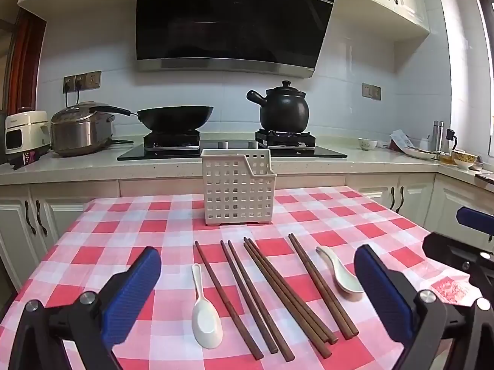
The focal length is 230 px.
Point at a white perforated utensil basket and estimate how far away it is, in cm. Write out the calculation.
Position in the image: (238, 178)
Opposite edges: (203, 187), (274, 184)
Apparent size = sqrt((274 - 203)^2 + (187 - 184)^2) = 71 px
Physical size: about 13.9 cm
Depth = focal length * physical size / apparent size = 230 * 13.9 / 71 = 45.0 cm
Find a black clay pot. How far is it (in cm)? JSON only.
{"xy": [285, 109], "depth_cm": 88.0}
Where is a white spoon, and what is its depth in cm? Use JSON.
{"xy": [207, 328], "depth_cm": 20.4}
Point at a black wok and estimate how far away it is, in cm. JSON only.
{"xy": [165, 119], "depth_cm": 75.4}
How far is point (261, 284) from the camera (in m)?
0.301
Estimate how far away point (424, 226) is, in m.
1.011
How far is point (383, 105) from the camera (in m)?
1.399
